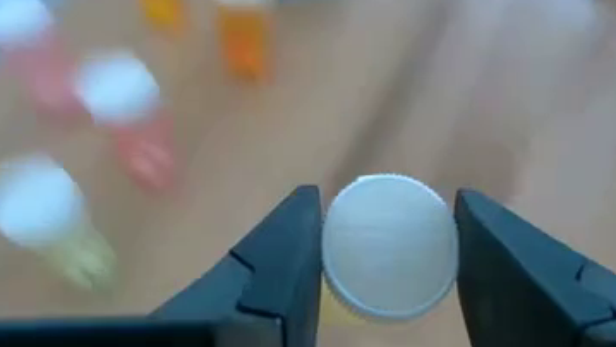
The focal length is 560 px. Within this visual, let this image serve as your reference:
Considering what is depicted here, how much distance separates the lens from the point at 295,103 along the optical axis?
0.936 ft

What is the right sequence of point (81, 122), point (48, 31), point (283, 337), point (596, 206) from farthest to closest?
point (596, 206)
point (81, 122)
point (48, 31)
point (283, 337)

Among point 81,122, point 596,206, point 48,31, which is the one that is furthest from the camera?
point 596,206

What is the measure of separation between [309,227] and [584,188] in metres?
0.276

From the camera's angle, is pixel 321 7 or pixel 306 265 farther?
pixel 321 7

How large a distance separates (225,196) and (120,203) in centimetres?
4.6

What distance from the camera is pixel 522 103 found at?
0.344 metres

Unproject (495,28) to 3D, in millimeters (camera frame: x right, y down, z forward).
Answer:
(132, -102, 377)

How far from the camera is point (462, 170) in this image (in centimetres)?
31.9

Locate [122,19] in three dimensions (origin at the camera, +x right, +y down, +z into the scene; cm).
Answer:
(-10.4, -8.7, 31.4)

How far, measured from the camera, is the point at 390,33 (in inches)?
12.26

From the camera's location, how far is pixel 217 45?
305mm

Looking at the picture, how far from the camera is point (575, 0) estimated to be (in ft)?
1.289

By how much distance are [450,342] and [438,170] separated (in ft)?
0.315

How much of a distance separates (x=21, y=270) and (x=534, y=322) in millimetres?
225

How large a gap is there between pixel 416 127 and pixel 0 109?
224 millimetres

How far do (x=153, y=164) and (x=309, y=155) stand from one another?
72mm

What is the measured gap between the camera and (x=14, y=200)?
186 millimetres

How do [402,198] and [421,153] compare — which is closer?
[402,198]

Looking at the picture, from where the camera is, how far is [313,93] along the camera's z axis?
11.37 inches

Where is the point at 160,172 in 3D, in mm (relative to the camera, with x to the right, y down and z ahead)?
(-67, -1, 258)

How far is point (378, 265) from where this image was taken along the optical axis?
105 mm

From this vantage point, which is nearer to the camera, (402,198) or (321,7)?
(402,198)
